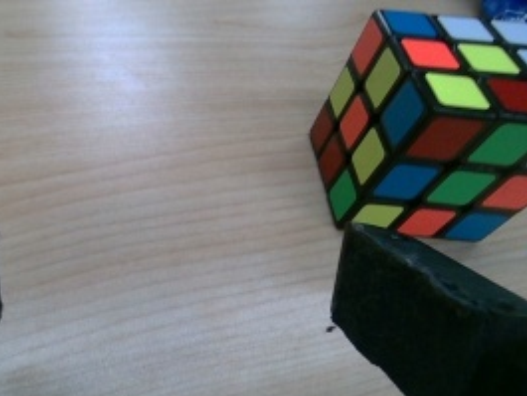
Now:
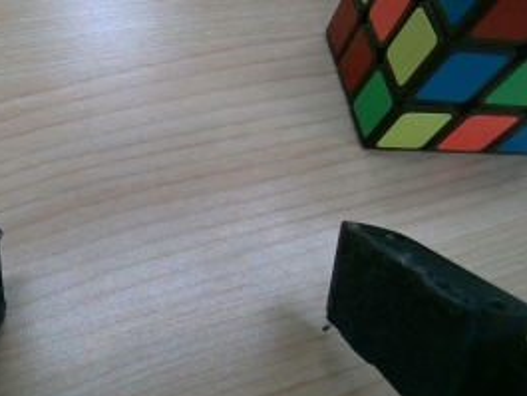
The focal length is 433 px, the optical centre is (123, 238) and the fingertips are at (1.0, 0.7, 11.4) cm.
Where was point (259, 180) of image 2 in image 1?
[251, 251]
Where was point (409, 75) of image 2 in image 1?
[367, 177]
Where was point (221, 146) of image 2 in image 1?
[222, 222]
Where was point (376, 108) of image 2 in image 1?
[346, 198]
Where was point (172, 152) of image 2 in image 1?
[182, 225]
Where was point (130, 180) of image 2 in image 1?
[147, 245]
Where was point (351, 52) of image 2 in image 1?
[327, 152]
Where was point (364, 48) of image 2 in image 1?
[337, 151]
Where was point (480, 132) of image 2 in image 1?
[428, 221]
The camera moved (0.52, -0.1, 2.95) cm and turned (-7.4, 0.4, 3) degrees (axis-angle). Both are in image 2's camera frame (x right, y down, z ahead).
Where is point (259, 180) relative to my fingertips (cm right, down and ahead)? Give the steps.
Same point in image 1: (251, 251)
Lens distortion: small
Corrected for the turn = (251, 251) rotated by (7.4, -0.4, -3) degrees = (247, 188)
Disparity in x = 247 - 259 = -12 px
Pixels from centre = 247 - 123 = 124 px
Depth = (focal length × move right - pixels from centre × move ahead) / disparity = (433 × 0.52 - 124 × 2.95) / (-12) = (225.16 - 365.8) / (-12) = -140.64 / (-12) = 11.7 cm
Right of the camera = (x - centre x) × depth / focal length = (259 - 123) × 11.7 / 433 = 3.7 cm
Down from the camera = (y - centre y) × depth / focal length = (180 - 238) × 11.7 / 433 = -1.6 cm
From the fingertips = (right, down, depth) - fingertips = (3.7, -1.6, 11.7) - (1.0, 0.7, 11.4) = (2.7, -2.3, 0.3) cm
Is that point where the fingertips would close? no
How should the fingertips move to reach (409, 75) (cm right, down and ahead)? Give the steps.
Same point in image 1: (367, 177)
Lens distortion: small
Corrected for the turn = (367, 177) rotated by (7.4, -0.4, -3) degrees = (365, 106)
Disparity in x = 365 - 409 = -44 px
Pixels from centre = 365 - 123 = 242 px
Depth = (focal length × move right - pixels from centre × move ahead) / disparity = (433 × 0.52 - 242 × 2.95) / (-44) = (225.16 - 713.9) / (-44) = -488.74 / (-44) = 11.1 cm
Right of the camera = (x - centre x) × depth / focal length = (409 - 123) × 11.1 / 433 = 7.3 cm
Down from the camera = (y - centre y) × depth / focal length = (75 - 238) × 11.1 / 433 = -4.2 cm
From the fingertips = (right, down, depth) - fingertips = (7.3, -4.2, 11.1) - (1.0, 0.7, 11.4) = (6.3, -4.9, -0.3) cm
Is that point where the fingertips would close? no
